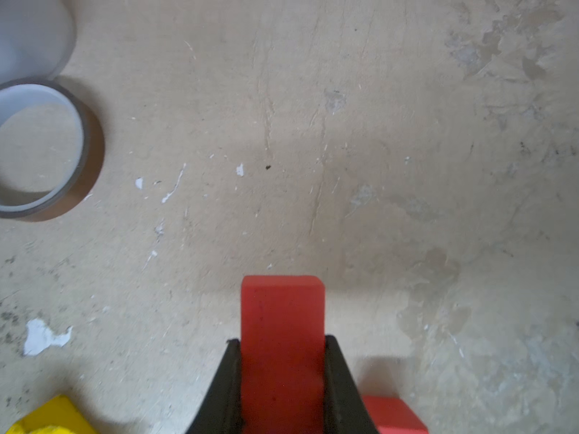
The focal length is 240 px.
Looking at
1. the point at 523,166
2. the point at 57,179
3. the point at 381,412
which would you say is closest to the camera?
the point at 381,412

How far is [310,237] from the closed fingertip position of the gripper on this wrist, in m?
0.09

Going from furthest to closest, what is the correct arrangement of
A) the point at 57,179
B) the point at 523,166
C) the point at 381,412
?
the point at 523,166 > the point at 57,179 > the point at 381,412

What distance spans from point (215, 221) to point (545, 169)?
0.24 meters

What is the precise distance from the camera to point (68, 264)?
156mm

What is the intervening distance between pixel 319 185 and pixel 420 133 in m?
0.08

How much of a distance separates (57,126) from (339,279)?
0.23 meters

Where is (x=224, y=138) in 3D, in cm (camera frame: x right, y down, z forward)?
(-4.8, -5.4, 17.5)

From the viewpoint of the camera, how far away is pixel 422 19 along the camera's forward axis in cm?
20.0

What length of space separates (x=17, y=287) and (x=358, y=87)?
271 millimetres

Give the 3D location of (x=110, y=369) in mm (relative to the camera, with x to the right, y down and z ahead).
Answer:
(-113, 90, 149)

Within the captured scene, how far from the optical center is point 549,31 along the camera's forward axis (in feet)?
0.67

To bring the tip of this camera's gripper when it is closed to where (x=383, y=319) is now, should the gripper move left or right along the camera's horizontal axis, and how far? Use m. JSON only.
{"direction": "right", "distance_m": 0.067}

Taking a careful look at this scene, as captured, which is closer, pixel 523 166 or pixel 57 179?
pixel 57 179

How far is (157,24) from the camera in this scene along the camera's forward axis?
0.611ft

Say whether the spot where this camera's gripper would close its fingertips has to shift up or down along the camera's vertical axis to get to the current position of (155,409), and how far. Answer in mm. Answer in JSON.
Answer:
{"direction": "down", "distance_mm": 62}

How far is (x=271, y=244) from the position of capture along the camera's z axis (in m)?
0.17

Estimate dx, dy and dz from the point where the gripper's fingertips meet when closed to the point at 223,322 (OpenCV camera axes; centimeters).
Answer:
(-3.7, 1.4, 6.3)

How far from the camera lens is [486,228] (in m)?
0.18

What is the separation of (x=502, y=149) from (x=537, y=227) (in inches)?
2.21

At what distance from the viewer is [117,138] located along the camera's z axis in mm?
170

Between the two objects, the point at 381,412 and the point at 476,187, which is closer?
the point at 381,412

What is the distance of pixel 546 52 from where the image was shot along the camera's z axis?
20.2cm

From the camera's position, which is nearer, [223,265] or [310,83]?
[223,265]

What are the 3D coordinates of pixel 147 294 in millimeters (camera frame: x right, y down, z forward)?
(-94, 48, 157)

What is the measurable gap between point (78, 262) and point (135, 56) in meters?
0.15

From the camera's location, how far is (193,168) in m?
0.17
